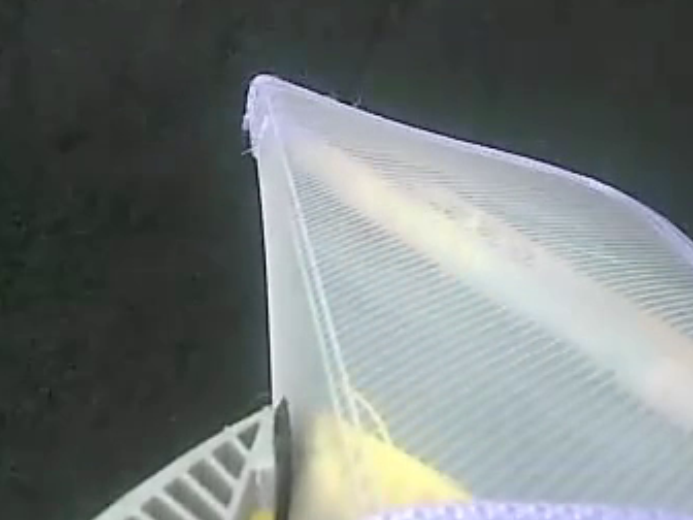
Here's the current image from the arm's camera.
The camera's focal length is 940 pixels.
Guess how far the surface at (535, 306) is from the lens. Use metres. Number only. 0.223
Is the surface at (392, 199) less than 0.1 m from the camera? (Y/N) N
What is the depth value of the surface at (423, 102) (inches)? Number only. 11.5
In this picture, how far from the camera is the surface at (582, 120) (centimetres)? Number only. 29.7
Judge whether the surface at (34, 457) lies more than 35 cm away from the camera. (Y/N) N
